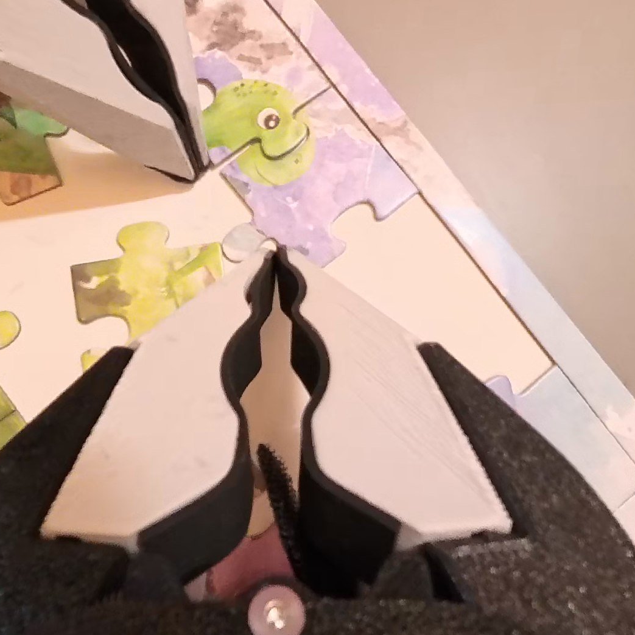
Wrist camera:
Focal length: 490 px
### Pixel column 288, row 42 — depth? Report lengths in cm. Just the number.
16.1

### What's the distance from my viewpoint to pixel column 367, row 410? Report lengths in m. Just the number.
0.082

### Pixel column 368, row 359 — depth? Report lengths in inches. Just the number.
3.7

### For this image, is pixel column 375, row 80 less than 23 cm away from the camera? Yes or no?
yes

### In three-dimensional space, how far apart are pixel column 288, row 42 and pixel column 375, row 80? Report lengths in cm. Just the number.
3.2

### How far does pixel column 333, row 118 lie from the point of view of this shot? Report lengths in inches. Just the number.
6.3

